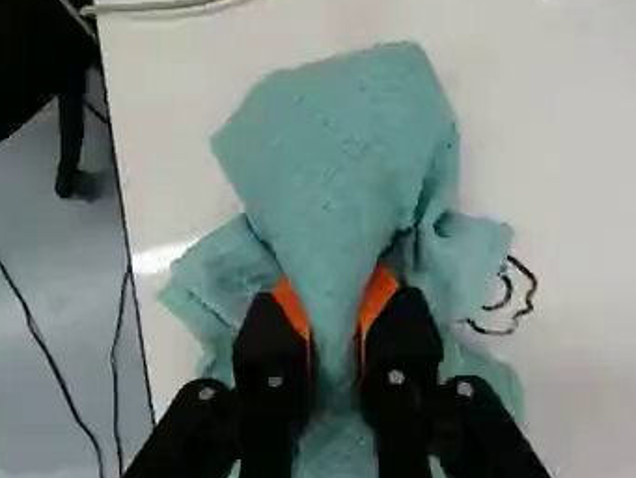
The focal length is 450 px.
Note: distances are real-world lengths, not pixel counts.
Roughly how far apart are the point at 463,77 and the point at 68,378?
3.871 ft

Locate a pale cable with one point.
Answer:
[193,4]

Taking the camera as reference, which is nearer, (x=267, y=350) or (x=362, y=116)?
(x=267, y=350)

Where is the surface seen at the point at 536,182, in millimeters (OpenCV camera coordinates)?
(102, -27, 202)

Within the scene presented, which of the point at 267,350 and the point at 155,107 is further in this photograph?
the point at 155,107

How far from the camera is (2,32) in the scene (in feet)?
1.694

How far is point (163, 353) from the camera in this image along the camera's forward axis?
229 millimetres

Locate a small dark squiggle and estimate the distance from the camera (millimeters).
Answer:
[506,299], 201 millimeters

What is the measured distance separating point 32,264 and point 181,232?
3.619 ft

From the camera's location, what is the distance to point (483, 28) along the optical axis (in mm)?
210

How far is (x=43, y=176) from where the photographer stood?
1138 mm

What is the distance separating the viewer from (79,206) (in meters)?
1.116

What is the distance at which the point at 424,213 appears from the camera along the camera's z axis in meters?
0.173

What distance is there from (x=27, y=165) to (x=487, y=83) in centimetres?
125.4

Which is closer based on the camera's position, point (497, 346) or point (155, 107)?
point (497, 346)

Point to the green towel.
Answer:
(349,157)

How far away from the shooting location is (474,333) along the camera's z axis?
0.667ft

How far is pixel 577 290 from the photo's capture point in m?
0.196

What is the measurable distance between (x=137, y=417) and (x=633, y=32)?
1.151m

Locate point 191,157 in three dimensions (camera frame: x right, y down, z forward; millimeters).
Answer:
(-66, -43, 234)
